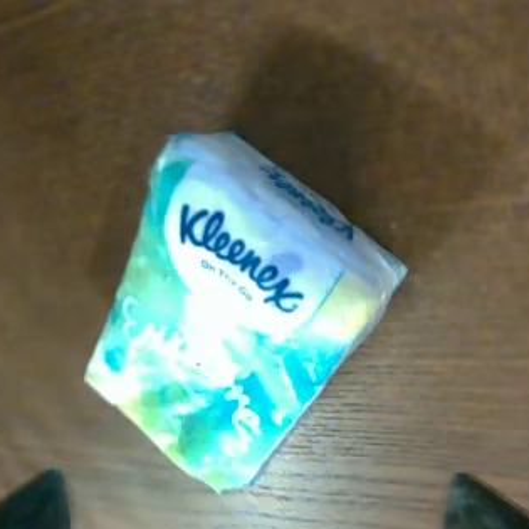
### open gripper how much for the tissue pack?
0.054 m

